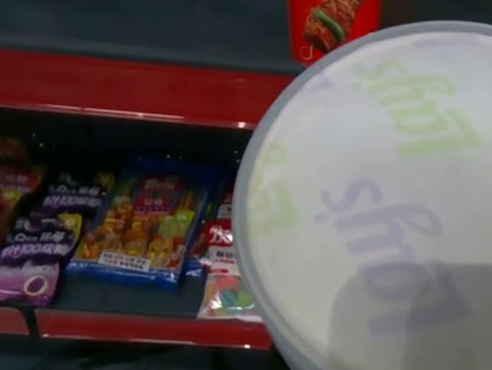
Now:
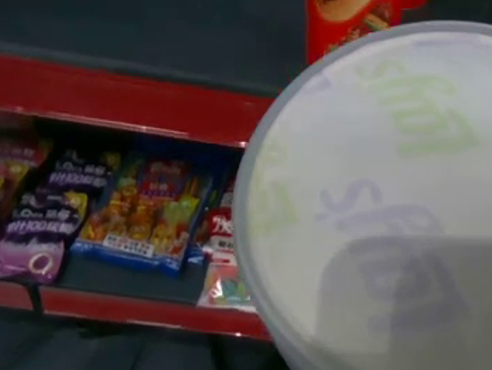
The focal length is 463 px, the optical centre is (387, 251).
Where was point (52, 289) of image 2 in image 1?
[48, 310]
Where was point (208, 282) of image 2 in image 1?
[208, 293]
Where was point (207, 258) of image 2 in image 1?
[205, 270]
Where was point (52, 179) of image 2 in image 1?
[46, 203]
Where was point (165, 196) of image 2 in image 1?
[160, 210]
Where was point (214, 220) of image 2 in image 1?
[211, 231]
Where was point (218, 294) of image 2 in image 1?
[218, 306]
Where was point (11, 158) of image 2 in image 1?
[5, 185]
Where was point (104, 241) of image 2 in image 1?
[100, 258]
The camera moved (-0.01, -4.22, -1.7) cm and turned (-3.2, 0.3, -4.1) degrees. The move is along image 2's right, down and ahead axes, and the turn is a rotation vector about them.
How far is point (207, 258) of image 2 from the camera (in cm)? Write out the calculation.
In image 1: (205, 270)
Lens distortion: small
With the camera's turn undone = (205, 270) rotated by (3.2, -0.3, 4.1) degrees = (202, 231)
Shift in y = 231 − 258 = -27 px
Pixels from centre = 231 − 251 = -20 px
Depth = (focal length × move down − pixels from centre × move ahead) ÷ shift = (463 × (-4.22) − (-20) × (-1.7)) ÷ (-27) = (-1953.86 − 34) ÷ (-27) = -1987.86 ÷ (-27) = 73.6 cm
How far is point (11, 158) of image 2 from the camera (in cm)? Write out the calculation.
In image 1: (5, 185)
Lens distortion: small
With the camera's turn undone = (5, 185) rotated by (3.2, -0.3, 4.1) degrees = (3, 130)
Shift in y = 130 − 158 = -28 px
Pixels from centre = 130 − 251 = -121 px
Depth = (focal length × move down − pixels from centre × move ahead) ÷ shift = (463 × (-4.22) − (-121) × (-1.7)) ÷ (-28) = (-1953.86 − 205.7) ÷ (-28) = -2159.56 ÷ (-28) = 77.1 cm
